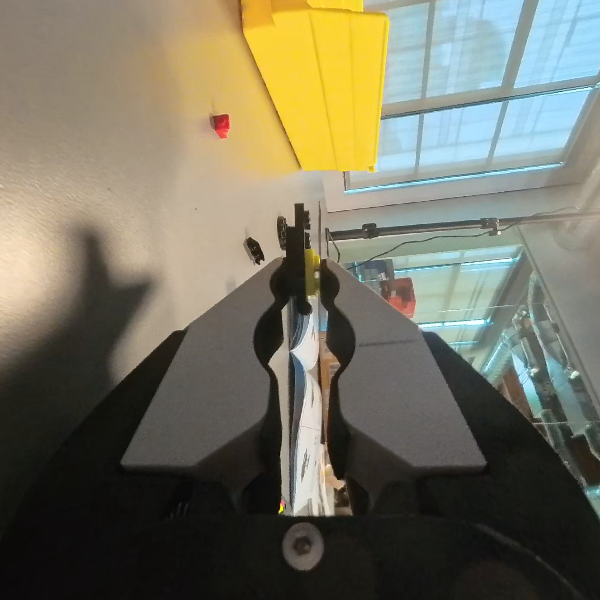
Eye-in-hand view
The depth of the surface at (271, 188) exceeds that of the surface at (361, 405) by 24.3 cm.
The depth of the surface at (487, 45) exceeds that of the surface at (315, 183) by 193.1 cm.
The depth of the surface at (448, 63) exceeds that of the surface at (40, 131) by 263.6 cm.
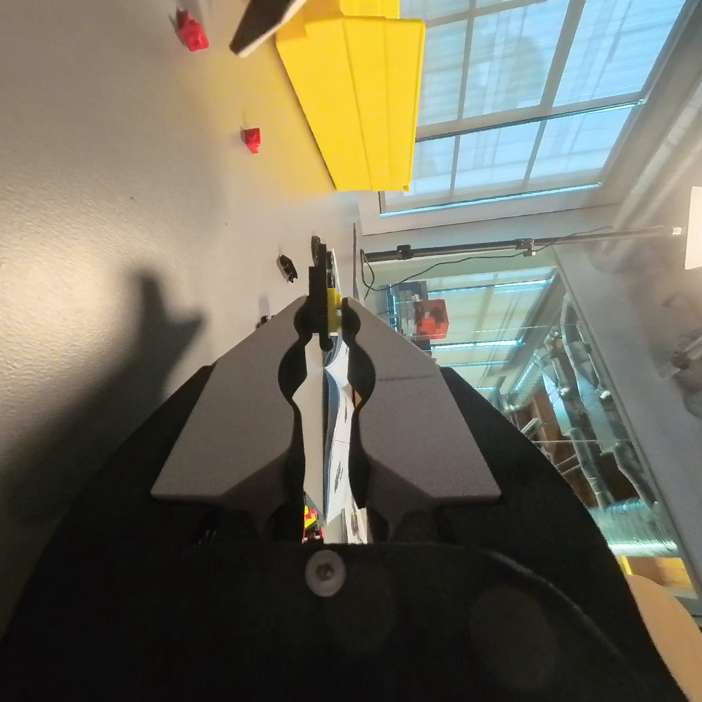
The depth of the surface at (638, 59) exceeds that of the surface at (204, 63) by 238.0 cm.
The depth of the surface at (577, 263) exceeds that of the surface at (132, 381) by 331.5 cm.
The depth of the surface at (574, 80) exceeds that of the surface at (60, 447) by 253.6 cm.
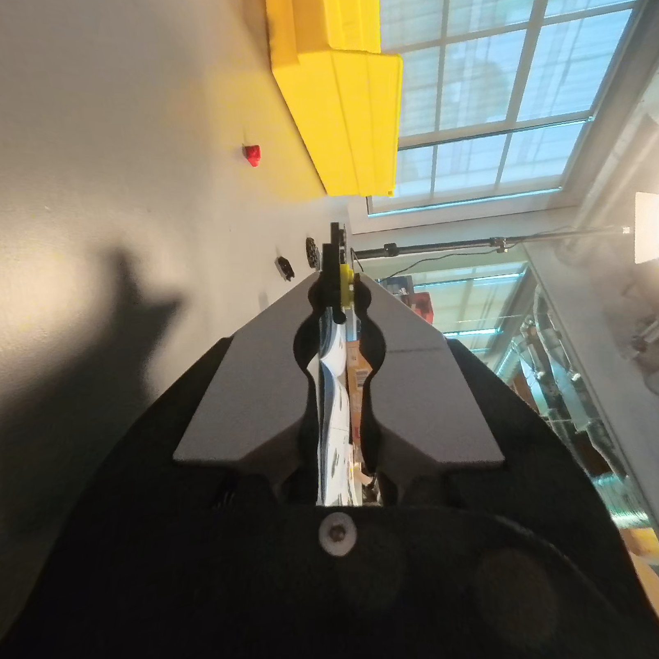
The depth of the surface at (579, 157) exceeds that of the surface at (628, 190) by 54.8 cm.
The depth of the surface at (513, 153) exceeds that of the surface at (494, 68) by 61.2 cm.
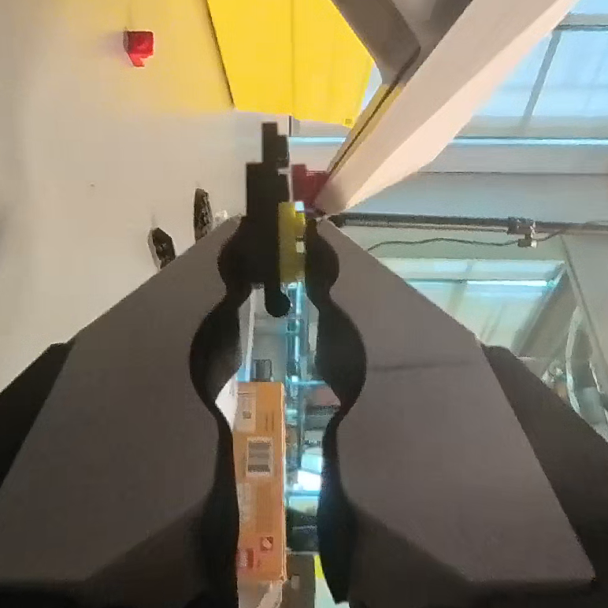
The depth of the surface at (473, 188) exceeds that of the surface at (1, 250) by 373.6 cm.
